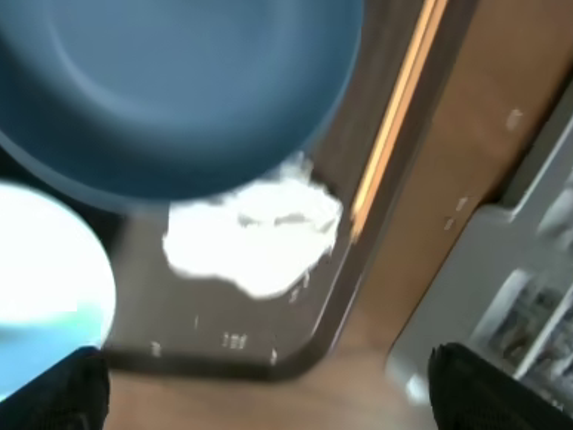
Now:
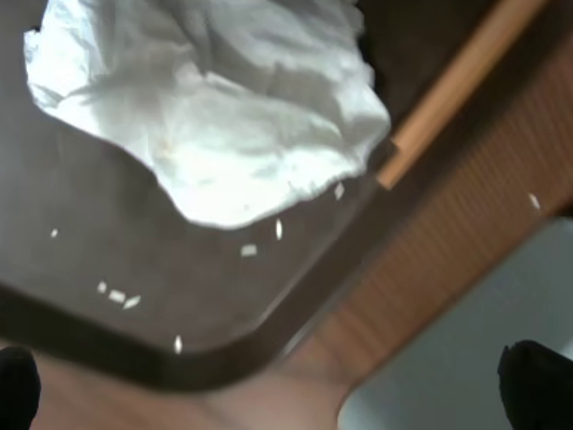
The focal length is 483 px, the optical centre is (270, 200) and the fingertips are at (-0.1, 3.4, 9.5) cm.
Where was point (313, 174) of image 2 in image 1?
[313, 254]
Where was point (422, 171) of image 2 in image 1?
[374, 221]
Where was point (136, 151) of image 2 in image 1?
[224, 274]
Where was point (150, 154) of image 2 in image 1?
[230, 273]
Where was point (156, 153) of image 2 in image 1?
[233, 271]
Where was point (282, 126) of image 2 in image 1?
[288, 234]
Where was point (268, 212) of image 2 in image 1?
[295, 279]
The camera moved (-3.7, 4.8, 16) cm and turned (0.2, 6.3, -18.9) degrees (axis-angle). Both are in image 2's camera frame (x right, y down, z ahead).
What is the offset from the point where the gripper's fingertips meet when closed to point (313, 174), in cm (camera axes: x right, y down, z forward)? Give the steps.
In image 1: (313, 254)
Lens distortion: small
Corrected for the turn = (313, 254) rotated by (-0.2, -6.3, 18.9) degrees = (241, 258)
Parallax in y = 258 − 174 = 84 px
Pixels from centre = 258 − 200 = 58 px
Depth = (focal length × move down − pixels from centre × move ahead) / parallax = (483 × 4.8 − 58 × 16) / 84 = (2318.4 − 928) / 84 = 1390.4 / 84 = 16.6 cm
Right of the camera = (x − centre x) × depth / focal length = (313 − 270) × 16.6 / 483 = 1.5 cm
Down from the camera = (y − centre y) × depth / focal length = (174 − 200) × 16.6 / 483 = -0.9 cm
From the fingertips = (right, down, depth) − fingertips = (1.5, -0.9, 16.6) − (-0.1, 3.4, 9.5) = (1.6, -4.3, 7.1) cm
Would the fingertips close on that exact spot? no
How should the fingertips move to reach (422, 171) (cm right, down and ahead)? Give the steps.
In image 1: (374, 221)
Lens distortion: small
Corrected for the turn = (374, 221) rotated by (-0.2, -6.3, 18.9) degrees = (308, 246)
Parallax in x = 308 − 422 = -114 px
Pixels from centre = 308 − 270 = 38 px
Depth = (focal length × move right − pixels from centre × move ahead) / parallax = (483 × (-3.7) − 38 × 16) / (-114) = (-1787.1 − 608) / (-114) = -2395.1 / (-114) = 21.0 cm
Right of the camera = (x − centre x) × depth / focal length = (422 − 270) × 21.0 / 483 = 6.6 cm
Down from the camera = (y − centre y) × depth / focal length = (171 − 200) × 21.0 / 483 = -1.3 cm
From the fingertips = (right, down, depth) − fingertips = (6.6, -1.3, 21.0) − (-0.1, 3.4, 9.5) = (6.7, -4.7, 11.5) cm
Would the fingertips close on that exact spot? no
